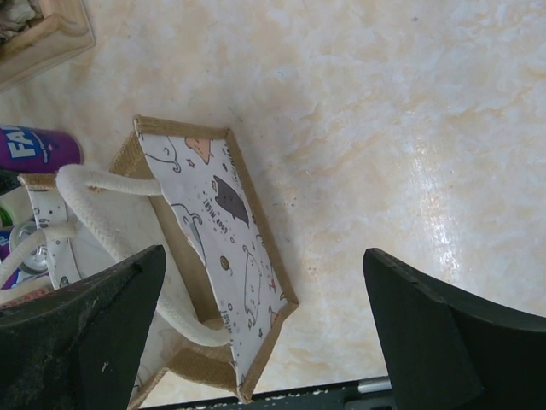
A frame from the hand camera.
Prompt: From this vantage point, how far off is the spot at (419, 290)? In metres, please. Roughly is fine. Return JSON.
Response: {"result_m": 0.10}

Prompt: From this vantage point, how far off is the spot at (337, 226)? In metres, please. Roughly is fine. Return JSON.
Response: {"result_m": 0.37}

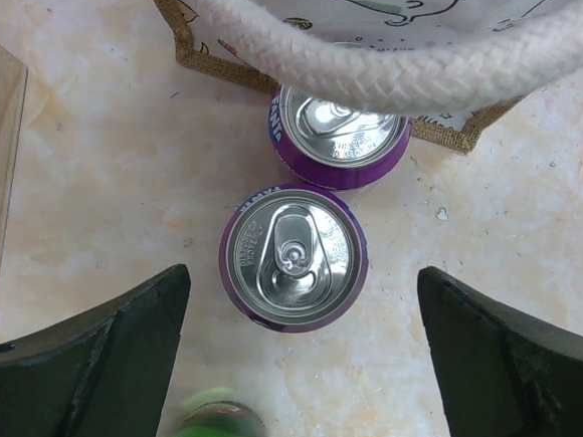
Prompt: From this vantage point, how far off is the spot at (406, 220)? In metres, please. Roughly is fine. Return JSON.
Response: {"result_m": 0.27}

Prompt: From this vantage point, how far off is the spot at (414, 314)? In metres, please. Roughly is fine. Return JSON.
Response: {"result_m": 0.27}

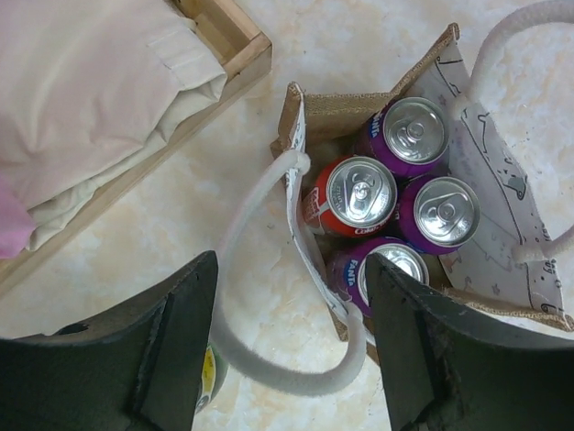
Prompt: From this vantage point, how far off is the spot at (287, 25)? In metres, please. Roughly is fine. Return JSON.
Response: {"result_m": 0.40}

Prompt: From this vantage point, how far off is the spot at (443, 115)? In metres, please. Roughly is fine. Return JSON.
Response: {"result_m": 0.28}

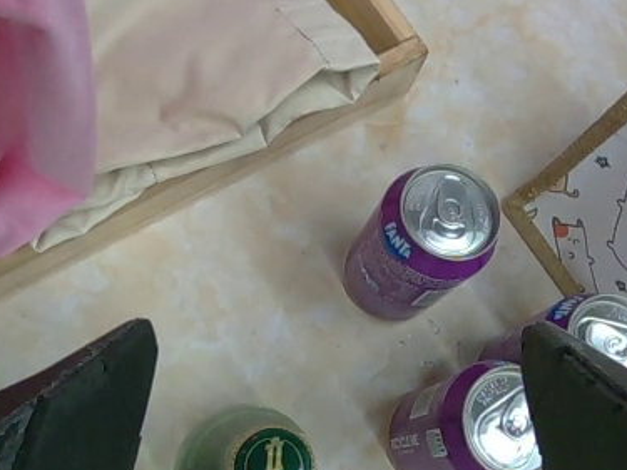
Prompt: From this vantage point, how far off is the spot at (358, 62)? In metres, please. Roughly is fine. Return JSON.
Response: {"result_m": 0.37}

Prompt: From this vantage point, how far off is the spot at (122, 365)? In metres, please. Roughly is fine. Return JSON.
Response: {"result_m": 0.13}

